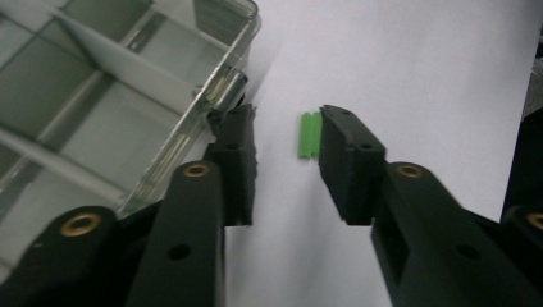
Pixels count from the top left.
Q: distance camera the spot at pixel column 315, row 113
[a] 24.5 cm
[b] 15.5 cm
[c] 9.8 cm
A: b
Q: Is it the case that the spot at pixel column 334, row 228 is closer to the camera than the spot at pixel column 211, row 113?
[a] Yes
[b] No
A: b
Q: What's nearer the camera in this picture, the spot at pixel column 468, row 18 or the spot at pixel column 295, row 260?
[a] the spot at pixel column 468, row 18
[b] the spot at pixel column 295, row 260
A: b
